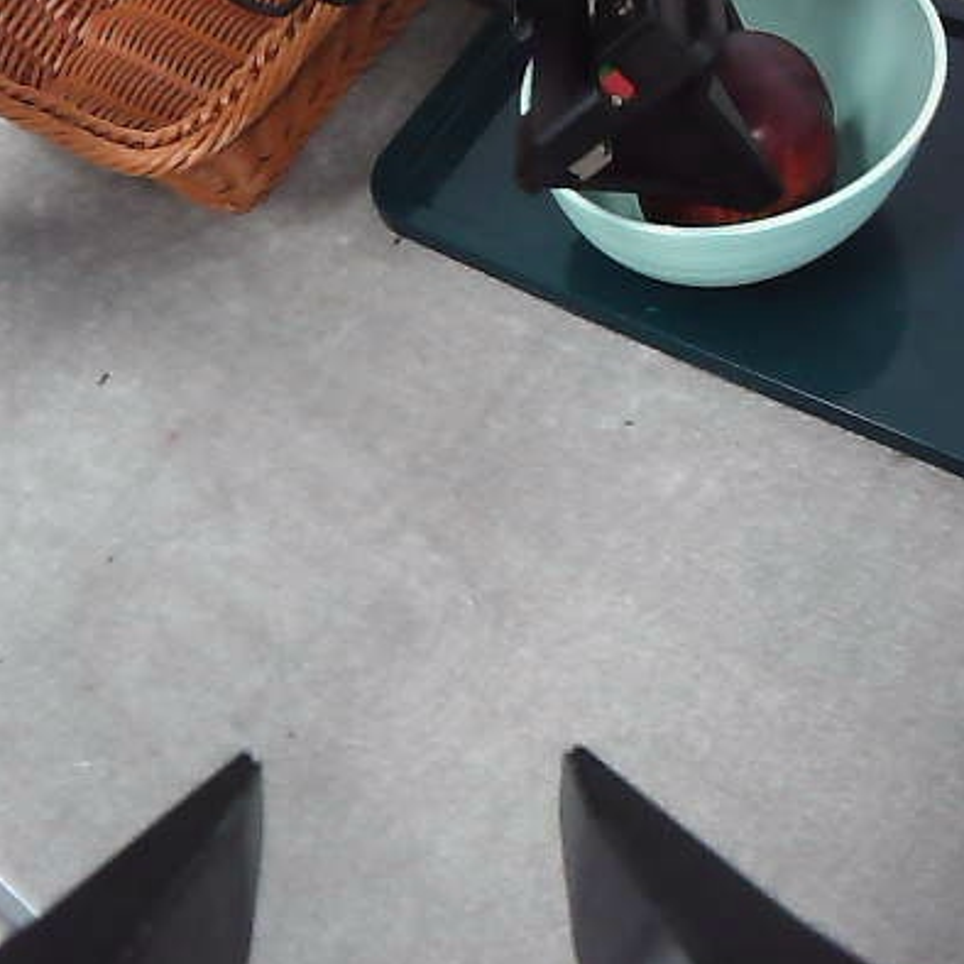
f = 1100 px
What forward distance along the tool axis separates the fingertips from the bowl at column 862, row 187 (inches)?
8.0 inches
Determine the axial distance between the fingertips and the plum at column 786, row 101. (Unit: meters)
0.232 meters
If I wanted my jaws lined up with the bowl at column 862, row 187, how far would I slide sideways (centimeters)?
Right by 12.1 centimeters
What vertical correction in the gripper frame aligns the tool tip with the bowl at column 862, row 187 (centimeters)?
Up by 4.9 centimeters
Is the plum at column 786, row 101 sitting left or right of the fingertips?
Right
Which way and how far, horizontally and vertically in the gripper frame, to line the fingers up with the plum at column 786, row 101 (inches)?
Right by 4.2 inches, then up by 2.7 inches
